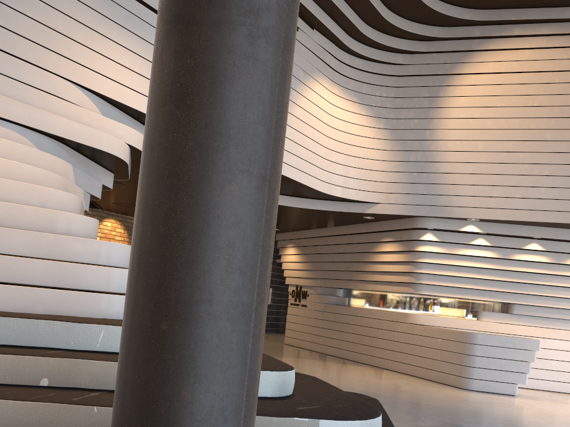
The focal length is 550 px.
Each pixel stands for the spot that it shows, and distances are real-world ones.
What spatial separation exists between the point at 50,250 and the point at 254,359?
9.03ft

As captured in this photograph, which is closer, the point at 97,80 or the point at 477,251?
the point at 97,80

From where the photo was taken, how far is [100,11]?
536 centimetres

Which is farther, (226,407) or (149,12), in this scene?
(149,12)

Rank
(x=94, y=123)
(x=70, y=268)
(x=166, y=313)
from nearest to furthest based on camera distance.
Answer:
(x=166, y=313) → (x=70, y=268) → (x=94, y=123)

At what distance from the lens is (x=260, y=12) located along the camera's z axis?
142 centimetres

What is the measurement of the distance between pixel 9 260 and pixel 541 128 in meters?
7.85

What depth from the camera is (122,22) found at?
5578 millimetres

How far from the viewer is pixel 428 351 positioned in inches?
360

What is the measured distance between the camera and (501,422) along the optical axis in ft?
19.7

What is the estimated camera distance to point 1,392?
8.84 ft

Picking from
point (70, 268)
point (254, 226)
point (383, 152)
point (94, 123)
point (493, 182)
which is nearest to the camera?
point (254, 226)

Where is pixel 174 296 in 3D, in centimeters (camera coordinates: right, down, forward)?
(-26, 20, 129)

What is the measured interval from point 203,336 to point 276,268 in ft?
41.7

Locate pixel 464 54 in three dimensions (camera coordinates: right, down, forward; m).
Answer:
(2.89, -2.55, 9.24)

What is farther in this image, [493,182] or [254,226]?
[493,182]

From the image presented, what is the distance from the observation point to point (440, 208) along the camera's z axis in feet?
29.3

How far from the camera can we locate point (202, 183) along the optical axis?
1.33 meters

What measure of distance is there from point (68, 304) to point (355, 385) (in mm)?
5153

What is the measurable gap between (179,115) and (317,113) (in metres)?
7.53

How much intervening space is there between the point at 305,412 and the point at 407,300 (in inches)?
300

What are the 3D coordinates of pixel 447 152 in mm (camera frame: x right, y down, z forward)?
(2628, -986, 9076)

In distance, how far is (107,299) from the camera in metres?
3.59
